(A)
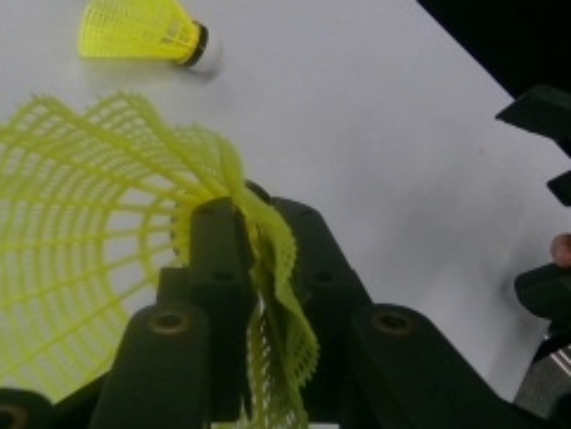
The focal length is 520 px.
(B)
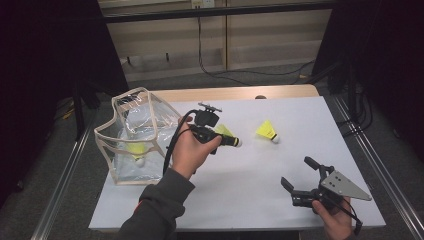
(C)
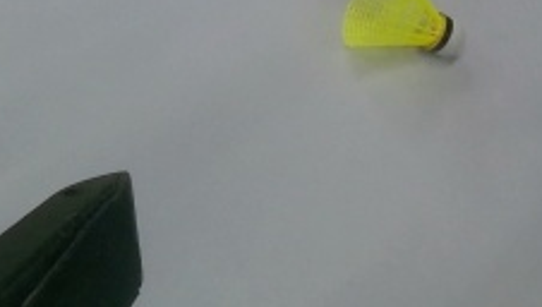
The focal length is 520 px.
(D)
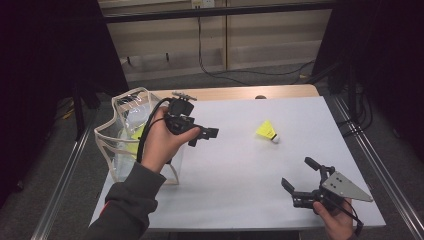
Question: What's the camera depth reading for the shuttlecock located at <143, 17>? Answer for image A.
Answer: Roughly 10.4 inches

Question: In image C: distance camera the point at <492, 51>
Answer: Roughly 14.9 inches

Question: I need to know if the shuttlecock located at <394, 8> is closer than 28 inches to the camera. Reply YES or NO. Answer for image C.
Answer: YES

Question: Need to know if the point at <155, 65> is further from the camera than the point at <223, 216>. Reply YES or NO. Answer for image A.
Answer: YES

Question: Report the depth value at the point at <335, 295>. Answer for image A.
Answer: Roughly 3.1 inches

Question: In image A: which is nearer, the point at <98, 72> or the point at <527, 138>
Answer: The point at <98, 72>

